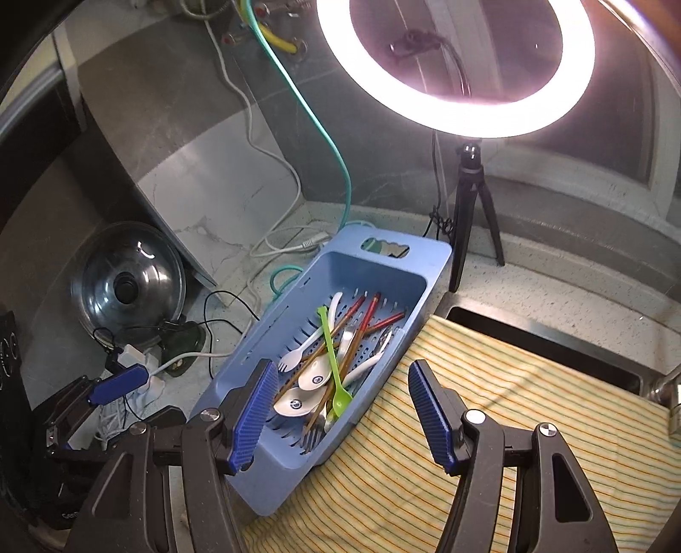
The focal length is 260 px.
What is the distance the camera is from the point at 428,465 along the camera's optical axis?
0.699 feet

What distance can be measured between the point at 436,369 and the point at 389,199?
0.32 meters

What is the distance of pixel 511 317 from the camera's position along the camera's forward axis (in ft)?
1.03

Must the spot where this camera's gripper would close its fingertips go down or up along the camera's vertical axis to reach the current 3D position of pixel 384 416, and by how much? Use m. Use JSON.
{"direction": "down", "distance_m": 0.094}

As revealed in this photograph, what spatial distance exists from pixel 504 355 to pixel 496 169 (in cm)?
33.6

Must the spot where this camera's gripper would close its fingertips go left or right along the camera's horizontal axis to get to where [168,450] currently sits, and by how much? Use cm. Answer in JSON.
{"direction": "left", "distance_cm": 5.7}

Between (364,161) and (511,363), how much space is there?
1.290 ft

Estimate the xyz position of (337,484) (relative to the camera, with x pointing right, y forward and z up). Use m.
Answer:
(-0.005, 0.225, -0.198)

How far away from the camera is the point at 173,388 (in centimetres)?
43.8

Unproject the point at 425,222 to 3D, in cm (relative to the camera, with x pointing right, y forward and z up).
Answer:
(14.7, 43.4, 12.8)

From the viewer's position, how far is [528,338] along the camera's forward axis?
286mm

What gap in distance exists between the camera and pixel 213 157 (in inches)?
16.32

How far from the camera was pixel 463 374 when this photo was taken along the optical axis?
26.1 centimetres

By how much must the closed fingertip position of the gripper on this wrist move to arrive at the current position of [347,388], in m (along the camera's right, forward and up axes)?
(0.006, 0.195, -0.083)

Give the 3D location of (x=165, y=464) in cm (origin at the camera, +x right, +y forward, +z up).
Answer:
(-6.0, 6.1, -5.8)

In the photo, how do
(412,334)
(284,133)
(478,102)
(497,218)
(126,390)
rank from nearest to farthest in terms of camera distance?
(126,390), (478,102), (412,334), (497,218), (284,133)

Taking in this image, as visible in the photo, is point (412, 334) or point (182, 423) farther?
point (412, 334)

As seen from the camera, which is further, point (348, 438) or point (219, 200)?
point (219, 200)

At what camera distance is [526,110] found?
152 mm

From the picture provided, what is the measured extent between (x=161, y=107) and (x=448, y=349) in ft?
1.95

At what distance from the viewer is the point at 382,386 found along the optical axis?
293 mm

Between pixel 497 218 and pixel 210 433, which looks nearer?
pixel 210 433

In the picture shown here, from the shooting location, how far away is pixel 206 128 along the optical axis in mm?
377

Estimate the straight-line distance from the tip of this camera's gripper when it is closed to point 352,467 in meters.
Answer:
0.18

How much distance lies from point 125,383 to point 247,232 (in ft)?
1.44

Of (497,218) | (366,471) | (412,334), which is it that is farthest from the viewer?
(497,218)

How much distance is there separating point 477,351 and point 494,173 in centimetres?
33.2
